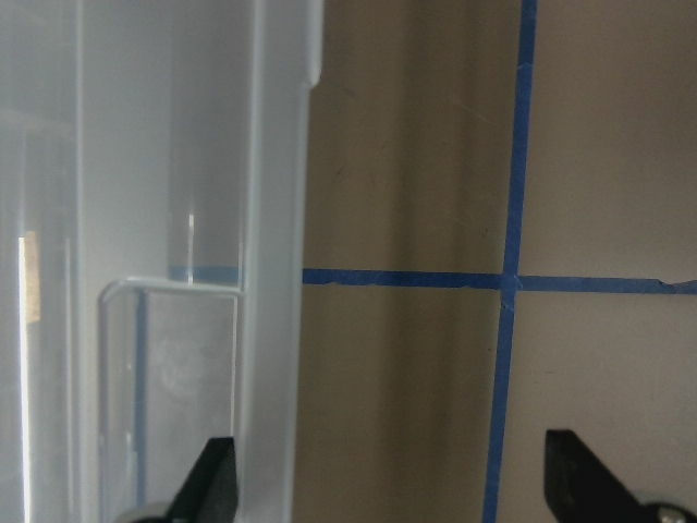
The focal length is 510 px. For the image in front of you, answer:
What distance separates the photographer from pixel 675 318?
342 mm

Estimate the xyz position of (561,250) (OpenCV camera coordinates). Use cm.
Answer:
(13.8, -0.8, 33.1)

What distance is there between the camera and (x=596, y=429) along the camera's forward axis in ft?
1.143

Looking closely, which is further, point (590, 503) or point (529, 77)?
point (529, 77)

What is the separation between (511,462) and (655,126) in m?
0.241

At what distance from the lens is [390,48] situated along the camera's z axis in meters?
0.309

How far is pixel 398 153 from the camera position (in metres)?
0.317

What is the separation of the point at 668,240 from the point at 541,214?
89mm

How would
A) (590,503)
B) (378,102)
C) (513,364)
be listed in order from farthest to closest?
(513,364), (378,102), (590,503)

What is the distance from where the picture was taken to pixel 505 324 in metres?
0.335

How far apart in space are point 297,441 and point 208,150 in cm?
19.5

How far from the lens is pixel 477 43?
1.024 ft

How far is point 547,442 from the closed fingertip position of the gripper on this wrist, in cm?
4.7

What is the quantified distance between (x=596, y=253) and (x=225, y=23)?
0.273 metres

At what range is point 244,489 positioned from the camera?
332mm

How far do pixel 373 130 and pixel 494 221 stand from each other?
9.7cm

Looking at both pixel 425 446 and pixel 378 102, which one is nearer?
pixel 378 102

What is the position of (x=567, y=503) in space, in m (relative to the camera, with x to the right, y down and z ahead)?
(0.056, 0.063, 0.130)

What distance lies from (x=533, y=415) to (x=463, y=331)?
7.7cm

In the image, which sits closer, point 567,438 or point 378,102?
point 567,438

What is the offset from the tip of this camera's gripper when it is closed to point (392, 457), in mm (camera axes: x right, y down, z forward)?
(16, 74, 181)

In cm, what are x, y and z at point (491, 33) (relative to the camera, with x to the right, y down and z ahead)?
(8.7, -14.1, 31.2)

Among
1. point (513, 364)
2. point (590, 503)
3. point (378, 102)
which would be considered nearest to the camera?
point (590, 503)

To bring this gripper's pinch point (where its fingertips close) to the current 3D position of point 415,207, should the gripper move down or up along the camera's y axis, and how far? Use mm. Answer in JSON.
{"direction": "up", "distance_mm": 92}

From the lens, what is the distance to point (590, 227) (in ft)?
1.084

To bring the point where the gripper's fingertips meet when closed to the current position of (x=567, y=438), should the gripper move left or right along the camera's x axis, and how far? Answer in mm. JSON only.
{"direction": "right", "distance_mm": 47}

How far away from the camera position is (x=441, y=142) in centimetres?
31.8
